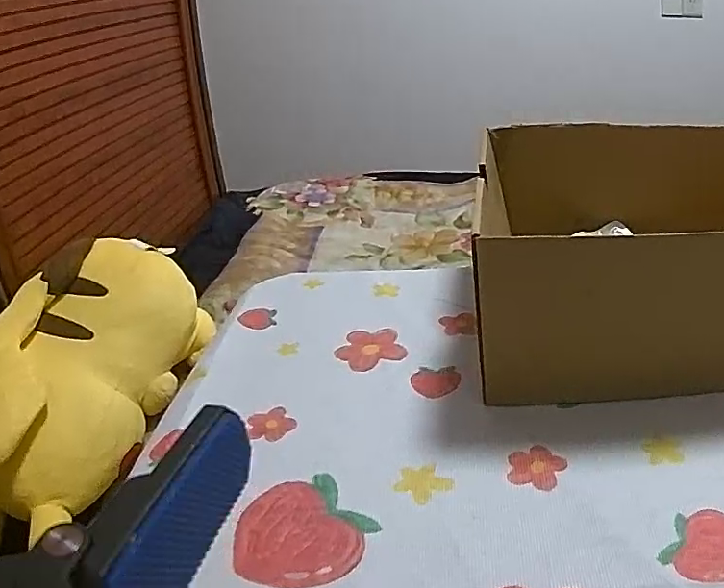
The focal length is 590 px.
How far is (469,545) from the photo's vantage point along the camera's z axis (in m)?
0.28

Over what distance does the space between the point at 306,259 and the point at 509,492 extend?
2.884 ft

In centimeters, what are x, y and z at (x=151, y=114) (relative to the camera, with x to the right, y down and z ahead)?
(-43.4, -33.9, 109.1)

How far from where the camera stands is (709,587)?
0.22 meters

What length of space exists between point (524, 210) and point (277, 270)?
24.54 inches

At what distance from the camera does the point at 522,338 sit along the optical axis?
0.34 meters

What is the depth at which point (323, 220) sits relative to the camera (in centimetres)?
133.5

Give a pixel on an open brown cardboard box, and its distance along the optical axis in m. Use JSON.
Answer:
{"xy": [693, 309], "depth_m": 0.304}

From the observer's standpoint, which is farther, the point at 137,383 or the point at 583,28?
the point at 583,28

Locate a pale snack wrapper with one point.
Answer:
(603,230)

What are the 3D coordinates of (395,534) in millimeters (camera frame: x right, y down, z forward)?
(13, 128, 296)

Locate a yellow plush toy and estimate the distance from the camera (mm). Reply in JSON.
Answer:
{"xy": [71, 375], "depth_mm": 629}

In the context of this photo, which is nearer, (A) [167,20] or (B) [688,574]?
(B) [688,574]

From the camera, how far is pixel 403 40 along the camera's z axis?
6.719ft

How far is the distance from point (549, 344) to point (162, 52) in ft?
3.52

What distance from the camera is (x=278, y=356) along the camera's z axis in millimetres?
458

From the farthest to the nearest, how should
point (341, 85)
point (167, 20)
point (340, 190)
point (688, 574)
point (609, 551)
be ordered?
point (341, 85) → point (340, 190) → point (167, 20) → point (609, 551) → point (688, 574)

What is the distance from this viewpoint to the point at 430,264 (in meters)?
1.16

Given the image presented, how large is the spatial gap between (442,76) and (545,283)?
77.11 inches

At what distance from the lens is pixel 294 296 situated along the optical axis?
541 mm
